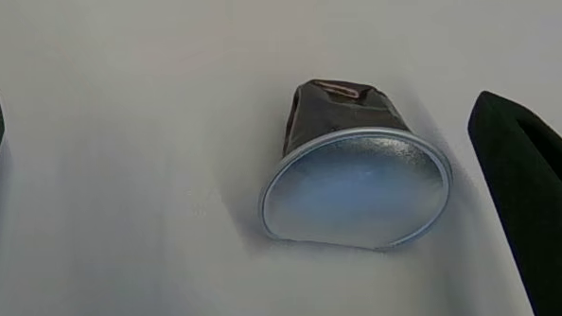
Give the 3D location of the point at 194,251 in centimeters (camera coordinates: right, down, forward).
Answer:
(-2.2, 2.3, 15.0)

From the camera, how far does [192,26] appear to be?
18.2 cm

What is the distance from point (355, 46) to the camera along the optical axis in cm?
18.8

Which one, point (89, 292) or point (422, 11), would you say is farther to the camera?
point (422, 11)

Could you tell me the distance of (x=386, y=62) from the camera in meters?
0.186

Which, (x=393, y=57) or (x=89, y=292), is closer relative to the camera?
(x=89, y=292)

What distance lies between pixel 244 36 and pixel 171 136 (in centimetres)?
4.1

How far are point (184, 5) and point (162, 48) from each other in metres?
0.018

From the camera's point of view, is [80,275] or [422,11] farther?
[422,11]

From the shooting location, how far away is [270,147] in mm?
166

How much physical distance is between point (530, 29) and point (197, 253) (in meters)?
0.127

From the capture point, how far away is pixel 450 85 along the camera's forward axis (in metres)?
0.186

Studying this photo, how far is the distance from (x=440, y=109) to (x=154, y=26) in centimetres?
8.6

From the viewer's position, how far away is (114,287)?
14.2 cm

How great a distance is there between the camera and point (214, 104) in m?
0.170

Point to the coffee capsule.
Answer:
[353, 182]

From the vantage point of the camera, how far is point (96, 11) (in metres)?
0.179

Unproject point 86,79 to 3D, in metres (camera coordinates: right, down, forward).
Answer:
(-0.056, -0.022, 0.168)
